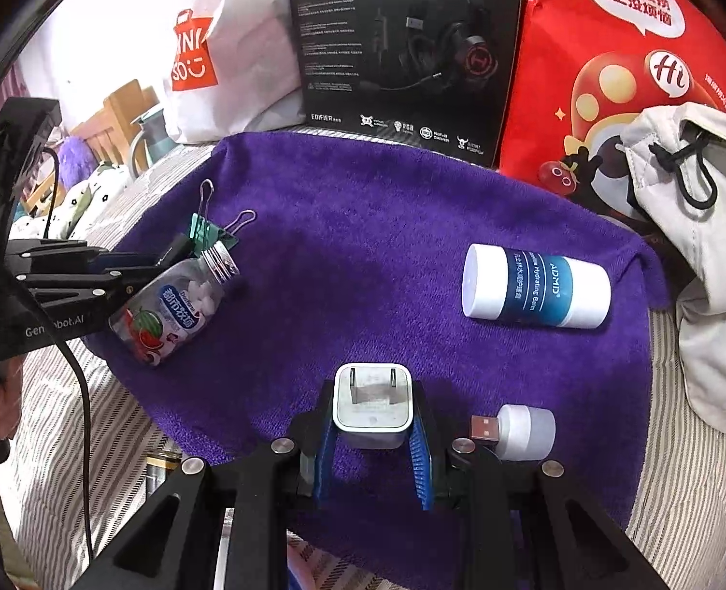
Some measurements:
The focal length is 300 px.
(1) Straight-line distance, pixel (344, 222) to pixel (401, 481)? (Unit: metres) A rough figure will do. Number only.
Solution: 0.15
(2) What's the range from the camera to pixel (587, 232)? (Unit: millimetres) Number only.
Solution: 142
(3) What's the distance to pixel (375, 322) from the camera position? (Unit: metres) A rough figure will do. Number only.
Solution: 0.15
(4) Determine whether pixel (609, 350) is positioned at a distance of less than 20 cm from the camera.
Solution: yes
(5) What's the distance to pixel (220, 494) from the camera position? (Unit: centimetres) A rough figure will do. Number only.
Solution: 6
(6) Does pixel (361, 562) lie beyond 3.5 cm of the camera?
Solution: yes
